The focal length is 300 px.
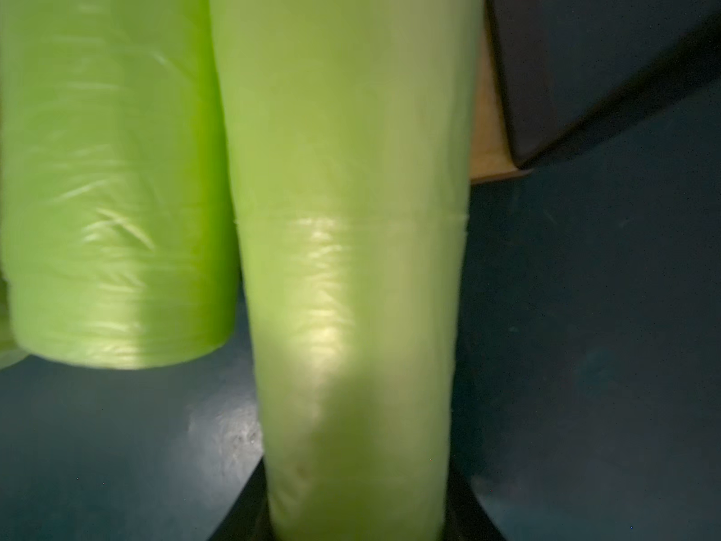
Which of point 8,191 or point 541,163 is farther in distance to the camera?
point 541,163

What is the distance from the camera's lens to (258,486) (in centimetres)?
6.5

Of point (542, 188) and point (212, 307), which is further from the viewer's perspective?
point (542, 188)

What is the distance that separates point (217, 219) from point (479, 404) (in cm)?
9.6

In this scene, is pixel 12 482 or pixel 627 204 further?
pixel 12 482

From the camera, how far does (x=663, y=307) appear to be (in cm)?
9.7

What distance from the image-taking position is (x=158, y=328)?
59 mm

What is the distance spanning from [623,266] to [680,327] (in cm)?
2.4

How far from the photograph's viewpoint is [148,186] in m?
0.06

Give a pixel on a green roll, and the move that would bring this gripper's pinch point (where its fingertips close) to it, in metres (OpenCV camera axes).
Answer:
(353, 235), offset (-0.001, -0.055, -0.045)

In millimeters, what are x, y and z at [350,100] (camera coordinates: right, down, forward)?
(-2, -25, 48)

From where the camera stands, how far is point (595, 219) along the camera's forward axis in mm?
98

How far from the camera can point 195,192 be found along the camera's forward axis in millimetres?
59

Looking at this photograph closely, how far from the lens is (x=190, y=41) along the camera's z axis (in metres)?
0.06

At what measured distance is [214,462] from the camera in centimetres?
11.7

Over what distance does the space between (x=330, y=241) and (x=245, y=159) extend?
21mm

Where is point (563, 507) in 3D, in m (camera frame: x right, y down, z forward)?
(0.065, 0.072, 0.102)

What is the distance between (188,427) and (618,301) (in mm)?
157
